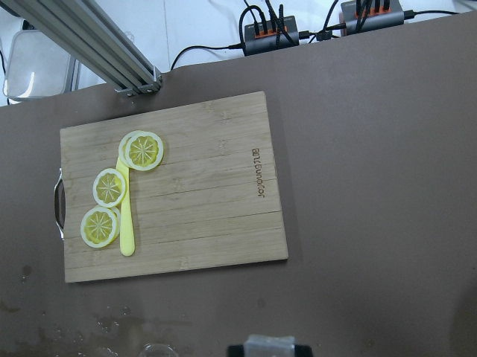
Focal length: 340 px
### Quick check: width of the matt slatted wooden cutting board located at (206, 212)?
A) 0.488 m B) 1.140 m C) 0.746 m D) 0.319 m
D

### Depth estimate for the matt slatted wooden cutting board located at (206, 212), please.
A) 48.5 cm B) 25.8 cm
A

